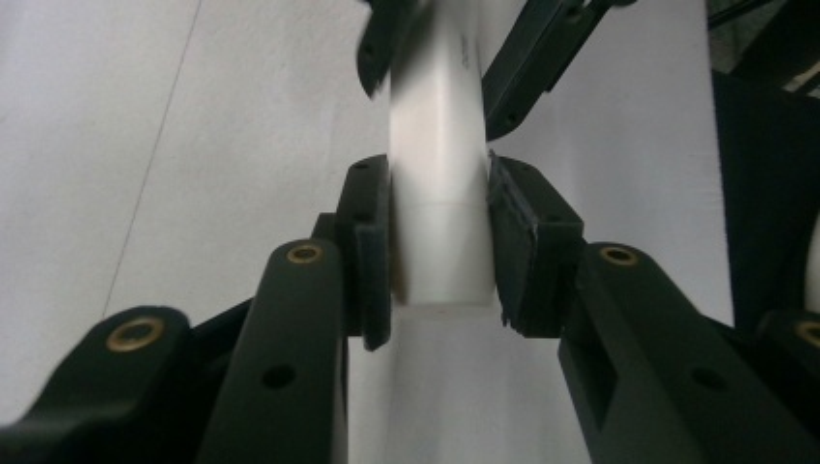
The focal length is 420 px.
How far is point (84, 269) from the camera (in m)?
0.134
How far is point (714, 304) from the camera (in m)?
0.140
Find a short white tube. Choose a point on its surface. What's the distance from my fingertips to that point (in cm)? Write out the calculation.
Where the fingertips would meet: pixel (428, 213), depth ≈ 10.8 cm
Short white tube: pixel (441, 240), depth ≈ 7.9 cm
Forward = object depth − fingertip depth = 7.9 − 10.8 = -2.9 cm
Right of the fingertips ≈ 0.1 cm
Down from the fingertips ≈ 0.6 cm
Straight-line distance = √(forward² + right² + down²) = √((-2.9)² + 0.1² + 0.6²) = 3.0 cm
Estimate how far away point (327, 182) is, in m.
0.145
